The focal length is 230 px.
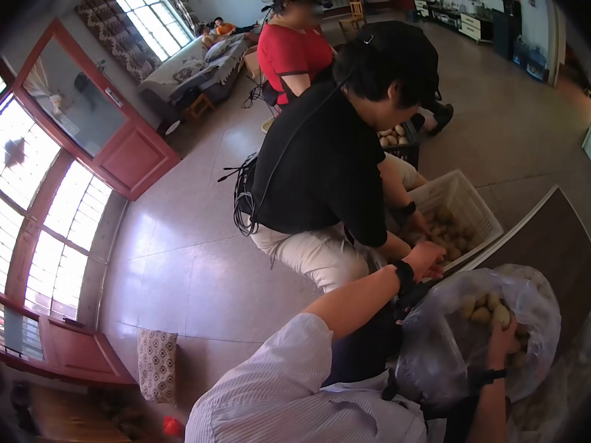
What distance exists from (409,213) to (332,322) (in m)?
0.55

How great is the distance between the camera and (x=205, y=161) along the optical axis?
74.56 inches

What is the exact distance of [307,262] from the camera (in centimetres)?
59.2

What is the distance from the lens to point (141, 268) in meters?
1.53

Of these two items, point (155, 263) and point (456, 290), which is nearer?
point (456, 290)

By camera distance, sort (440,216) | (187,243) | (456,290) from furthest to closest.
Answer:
1. (187,243)
2. (440,216)
3. (456,290)

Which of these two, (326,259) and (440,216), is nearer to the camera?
(326,259)

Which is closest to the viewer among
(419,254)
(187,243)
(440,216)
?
(419,254)

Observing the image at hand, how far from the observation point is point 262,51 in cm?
85.7

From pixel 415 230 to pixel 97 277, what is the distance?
263.6 centimetres

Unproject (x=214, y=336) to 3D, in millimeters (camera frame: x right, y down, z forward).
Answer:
(-445, 626, 1073)

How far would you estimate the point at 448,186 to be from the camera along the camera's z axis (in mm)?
822

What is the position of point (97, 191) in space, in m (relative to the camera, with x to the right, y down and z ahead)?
(-2.291, -0.388, 1.867)

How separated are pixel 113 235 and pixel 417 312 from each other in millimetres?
2746

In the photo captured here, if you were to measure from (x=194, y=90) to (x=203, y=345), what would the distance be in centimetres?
258.2

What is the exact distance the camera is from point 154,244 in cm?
160.1

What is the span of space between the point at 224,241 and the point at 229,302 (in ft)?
1.29

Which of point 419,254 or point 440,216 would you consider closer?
point 419,254

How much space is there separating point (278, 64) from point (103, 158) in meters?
1.99

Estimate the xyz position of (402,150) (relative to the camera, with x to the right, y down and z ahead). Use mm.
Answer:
(467, -318, 887)

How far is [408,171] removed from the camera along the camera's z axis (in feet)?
2.63

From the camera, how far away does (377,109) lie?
39.0 cm

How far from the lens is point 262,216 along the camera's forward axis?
2.096 feet
